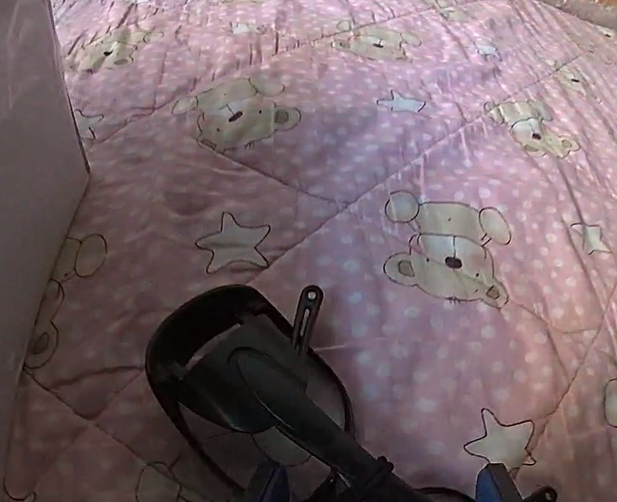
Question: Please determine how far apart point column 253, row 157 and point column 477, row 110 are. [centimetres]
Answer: 14.2 centimetres

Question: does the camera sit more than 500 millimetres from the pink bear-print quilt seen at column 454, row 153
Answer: no

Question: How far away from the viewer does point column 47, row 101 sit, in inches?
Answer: 5.3 inches

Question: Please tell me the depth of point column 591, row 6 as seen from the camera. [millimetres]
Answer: 455 millimetres

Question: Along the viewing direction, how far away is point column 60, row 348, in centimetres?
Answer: 14.2 centimetres

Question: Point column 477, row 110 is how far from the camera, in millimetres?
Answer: 253 millimetres

